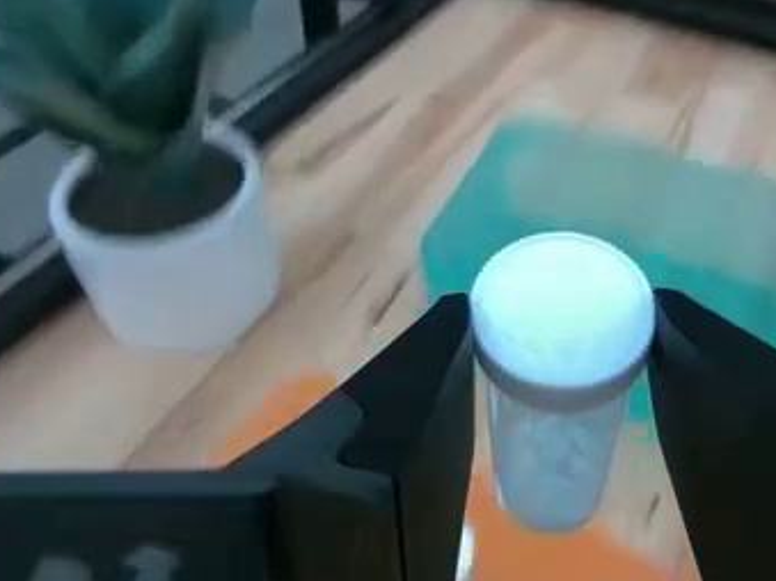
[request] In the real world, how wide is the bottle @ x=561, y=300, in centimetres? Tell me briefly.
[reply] My estimate is 2.0 centimetres.
